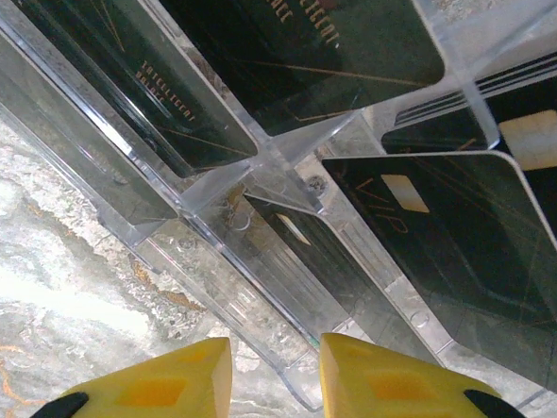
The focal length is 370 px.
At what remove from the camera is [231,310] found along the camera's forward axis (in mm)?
161

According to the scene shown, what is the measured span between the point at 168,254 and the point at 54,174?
0.051 metres

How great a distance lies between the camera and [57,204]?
0.133 meters

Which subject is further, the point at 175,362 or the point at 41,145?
the point at 41,145

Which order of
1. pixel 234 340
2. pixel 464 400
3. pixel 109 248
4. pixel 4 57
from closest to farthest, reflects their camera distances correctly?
pixel 464 400 → pixel 4 57 → pixel 109 248 → pixel 234 340

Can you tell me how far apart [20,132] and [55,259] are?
4.8cm

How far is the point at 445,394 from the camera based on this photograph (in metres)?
0.062

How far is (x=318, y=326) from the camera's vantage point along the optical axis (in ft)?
0.568

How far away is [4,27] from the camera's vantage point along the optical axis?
0.374 ft

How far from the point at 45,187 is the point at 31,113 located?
0.084ft

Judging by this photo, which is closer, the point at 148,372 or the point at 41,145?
the point at 148,372

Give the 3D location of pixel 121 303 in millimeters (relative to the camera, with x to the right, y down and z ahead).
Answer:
(-64, 39, 148)

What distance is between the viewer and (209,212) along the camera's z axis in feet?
0.481

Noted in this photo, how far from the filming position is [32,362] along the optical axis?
0.147m

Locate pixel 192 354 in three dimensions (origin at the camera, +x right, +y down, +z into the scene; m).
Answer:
(-0.019, 0.032, 0.079)

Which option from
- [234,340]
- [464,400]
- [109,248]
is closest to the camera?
[464,400]

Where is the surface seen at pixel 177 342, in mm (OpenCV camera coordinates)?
(-44, 59, 159)

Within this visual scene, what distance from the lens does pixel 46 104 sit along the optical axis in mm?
123

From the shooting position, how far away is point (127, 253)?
0.144 meters

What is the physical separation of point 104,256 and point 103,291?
15 mm

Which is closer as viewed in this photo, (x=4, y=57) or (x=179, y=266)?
(x=4, y=57)

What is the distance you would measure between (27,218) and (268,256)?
0.303 feet
